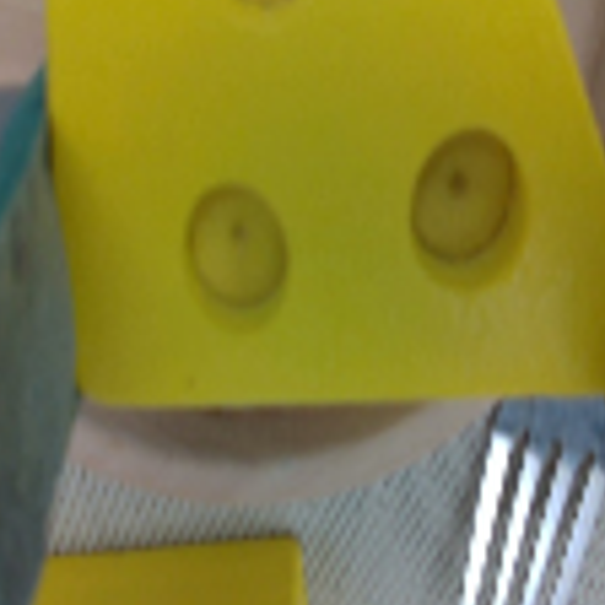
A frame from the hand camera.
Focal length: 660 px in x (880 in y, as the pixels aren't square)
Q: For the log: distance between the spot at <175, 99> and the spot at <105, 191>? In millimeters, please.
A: approx. 10 millimeters
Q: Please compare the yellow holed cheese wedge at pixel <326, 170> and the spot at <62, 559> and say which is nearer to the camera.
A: the yellow holed cheese wedge at pixel <326, 170>
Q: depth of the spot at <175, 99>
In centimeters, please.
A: approx. 6.4 centimeters
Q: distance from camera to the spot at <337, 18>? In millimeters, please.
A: approx. 63 millimeters
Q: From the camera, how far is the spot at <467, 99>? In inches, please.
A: approx. 2.5 inches
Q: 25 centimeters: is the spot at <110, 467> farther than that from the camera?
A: nope
